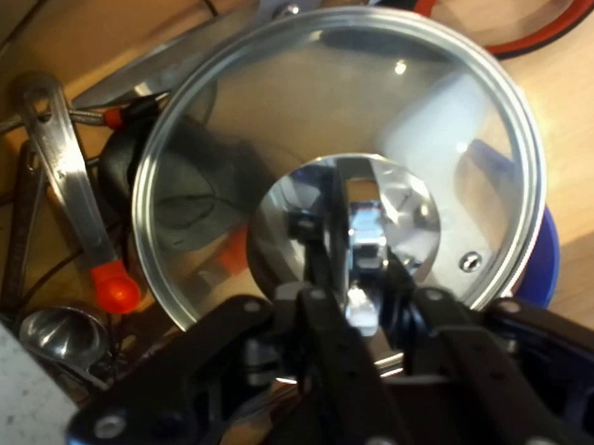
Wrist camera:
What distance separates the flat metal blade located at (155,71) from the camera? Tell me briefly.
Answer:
Around 19 cm.
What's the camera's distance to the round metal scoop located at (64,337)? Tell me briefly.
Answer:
It's about 22 cm away.
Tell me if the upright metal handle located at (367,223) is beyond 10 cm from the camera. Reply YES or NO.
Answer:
YES
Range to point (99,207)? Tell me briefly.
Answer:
I'd say 20 cm.
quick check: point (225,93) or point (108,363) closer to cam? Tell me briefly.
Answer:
Point (225,93).
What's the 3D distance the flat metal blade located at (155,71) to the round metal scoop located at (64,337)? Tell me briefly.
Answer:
14 cm or so.
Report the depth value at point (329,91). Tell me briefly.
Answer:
Point (329,91) sits about 17 cm away.
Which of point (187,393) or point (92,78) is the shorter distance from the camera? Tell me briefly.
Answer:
It looks like point (187,393) is nearer.
